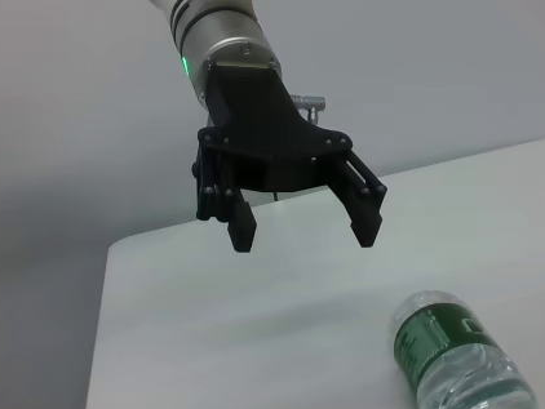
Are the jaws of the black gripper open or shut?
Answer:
The gripper's jaws are open.
How far from the camera would you say the bottle near column 466, row 394 is? A rough figure will do.
Answer:
approximately 0.41 m
Could you work out the distance between the bottle near column 466, row 394 and pixel column 441, row 58? A rough figure will do.
Answer:
approximately 0.55 m
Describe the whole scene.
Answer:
A robot arm with a black two-fingered gripper is seen above a white table. A clear plastic bottle with a green label is at the lower right, partly cut off by the edge of the photo. The background is a plain grey wall.
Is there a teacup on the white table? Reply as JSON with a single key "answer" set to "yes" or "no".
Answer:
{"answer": "no"}
